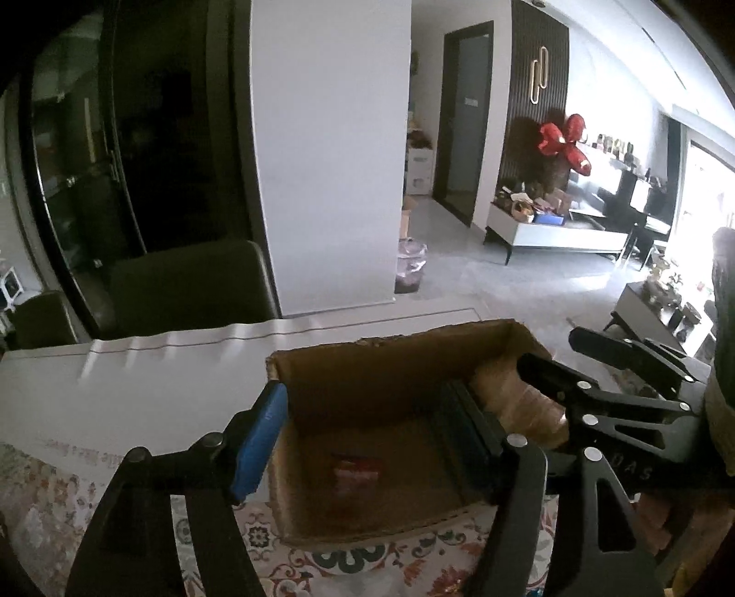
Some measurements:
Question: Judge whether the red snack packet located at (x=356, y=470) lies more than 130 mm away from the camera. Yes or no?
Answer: yes

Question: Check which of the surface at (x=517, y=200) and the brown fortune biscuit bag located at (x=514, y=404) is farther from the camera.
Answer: the surface at (x=517, y=200)

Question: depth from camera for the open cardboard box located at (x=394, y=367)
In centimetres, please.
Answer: 24.7 cm

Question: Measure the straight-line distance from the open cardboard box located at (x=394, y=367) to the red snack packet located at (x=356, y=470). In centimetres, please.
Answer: 12.2 cm

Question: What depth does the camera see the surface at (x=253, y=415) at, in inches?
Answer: 3.6 in

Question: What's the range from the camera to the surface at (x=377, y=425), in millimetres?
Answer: 307 mm

